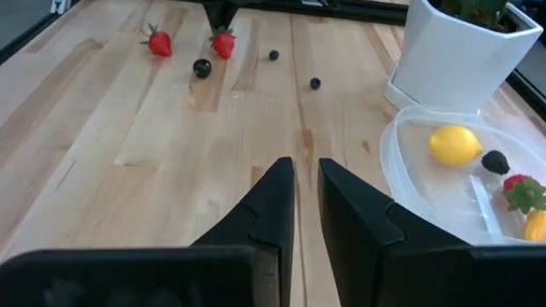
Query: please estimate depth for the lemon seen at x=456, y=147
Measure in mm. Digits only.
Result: 365
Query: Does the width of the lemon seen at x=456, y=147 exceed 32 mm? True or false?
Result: True
